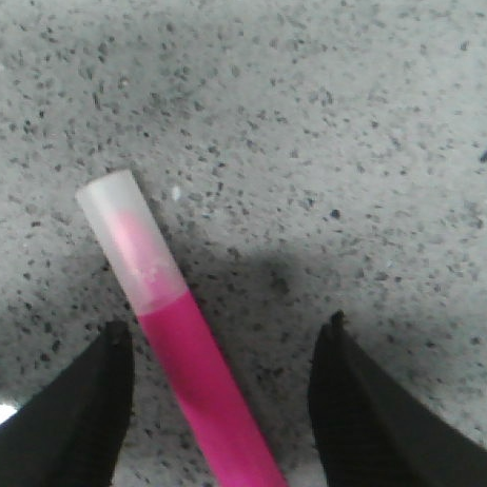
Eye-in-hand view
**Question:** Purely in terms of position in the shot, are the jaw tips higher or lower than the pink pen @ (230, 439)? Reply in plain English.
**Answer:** The jaw tips are higher in the shot.

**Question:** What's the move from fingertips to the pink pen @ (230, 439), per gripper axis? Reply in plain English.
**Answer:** Approximately 1 millimeter right, 28 millimeters down and 6 millimeters forward.

